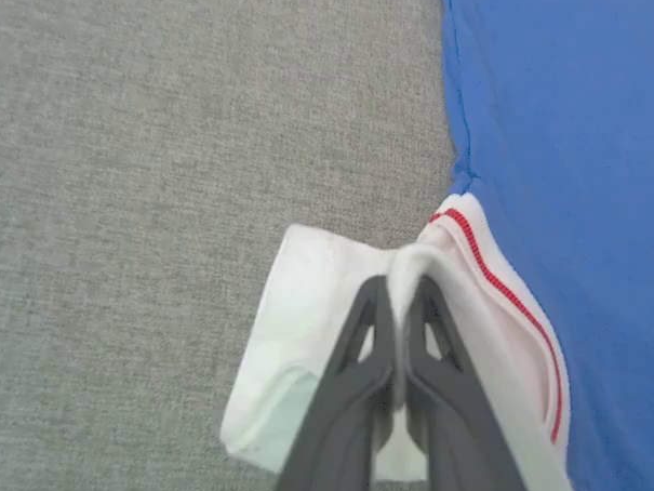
What distance separates the point at (144, 133) from the white sleeve at (301, 315) in m? Just the number.
Answer:
0.07
Give me the range from the camera to the white sleeve at (301, 315). Answer in m. Just the number.
Answer:
0.15
the point at (651, 314) further than 0.4 metres from cam
Answer:
No
How far is the point at (50, 188) from me, looking through this camera in m? Just the number.
Answer:
0.16
Compute the depth of the point at (144, 133) in camera coordinates. Answer in m. Just the number.
Answer:
0.17
Depth to the point at (4, 252), please. Answer in m. Just the number.
Answer:
0.15
